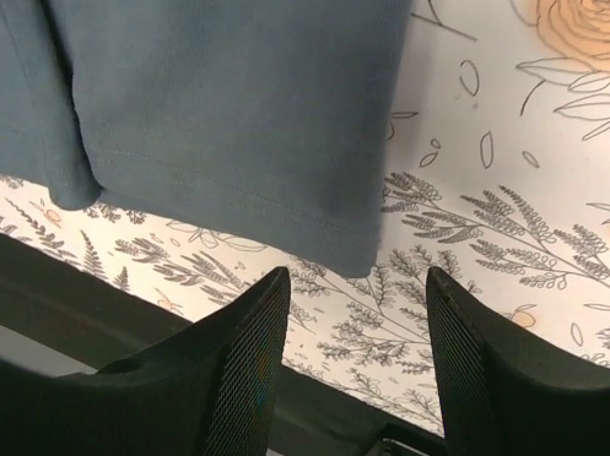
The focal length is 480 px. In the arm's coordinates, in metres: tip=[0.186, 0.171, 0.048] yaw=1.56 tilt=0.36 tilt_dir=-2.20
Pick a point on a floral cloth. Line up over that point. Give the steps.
Floral cloth: pixel (572, 148)
Spot straight below the gripper: (387, 207)
Error right in the image ≈ 0.056 m
Error up in the image ≈ 0.035 m
Image right, in the arm's axes = (cos(yaw), sin(yaw)) = (cos(1.56), sin(1.56)) = (0.011, 1.000)
Image up, in the arm's axes = (-sin(yaw), cos(yaw)) = (-1.000, 0.011)
Move = error right × image right + error up × image up = 0.056 × (0.011, 1.000) + 0.035 × (-1.000, 0.011) = (-0.034, 0.056) m
Goal = tip + move = (0.186, 0.171) + (-0.034, 0.056) = (0.152, 0.227) m
Distance to move = √((-0.034)² + 0.056²) = 0.066 m
Lined up to begin with (within 0.02 m)? 0.066 ≥ 0.02, so no
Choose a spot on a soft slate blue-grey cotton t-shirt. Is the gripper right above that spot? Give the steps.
Soft slate blue-grey cotton t-shirt: pixel (190, 69)
Spot straight below the gripper: (387, 207)
Error right in the image ≈ -0.070 m
Error up in the image ≈ 0.046 m
Image right, in the arm's axes = (cos(yaw), sin(yaw)) = (cos(1.56), sin(1.56)) = (0.011, 1.000)
Image up, in the arm's axes = (-sin(yaw), cos(yaw)) = (-1.000, 0.011)
Move = error right × image right + error up × image up = -0.070 × (0.011, 1.000) + 0.046 × (-1.000, 0.011) = (-0.047, -0.069) m
Goal = tip + move = (0.186, 0.171) + (-0.047, -0.069) = (0.139, 0.102) m
Distance to move = √((-0.047)² + (-0.069)²) = 0.083 m
Lined up (within 0.02 m)? 0.083 ≥ 0.02, so no
